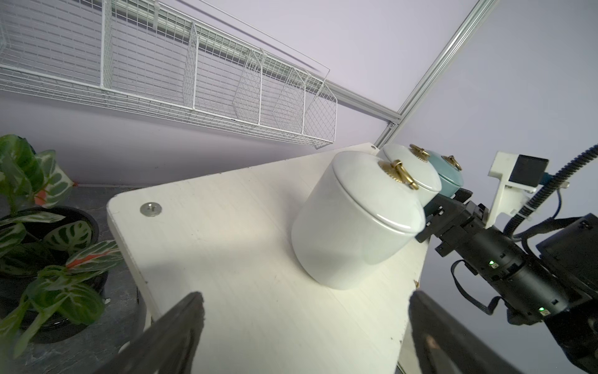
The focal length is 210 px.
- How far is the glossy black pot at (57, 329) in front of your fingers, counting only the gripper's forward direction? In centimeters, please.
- Around 11.0 centimeters to go.
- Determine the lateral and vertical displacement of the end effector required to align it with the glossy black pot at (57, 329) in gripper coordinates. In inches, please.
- It's 13.2 inches to the left and 8.1 inches down.
